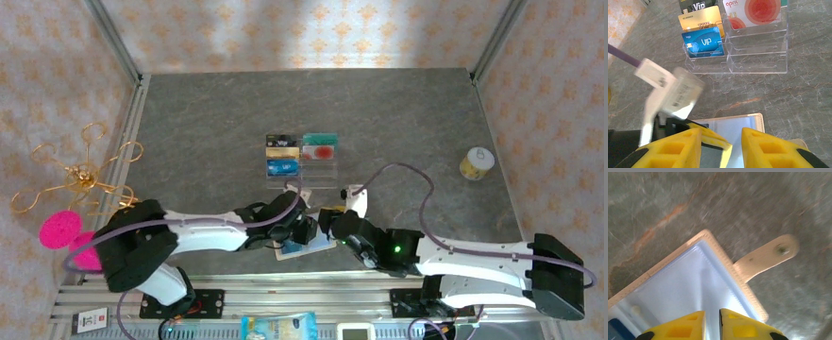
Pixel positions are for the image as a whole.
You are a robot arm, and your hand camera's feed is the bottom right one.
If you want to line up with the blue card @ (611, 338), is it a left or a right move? left
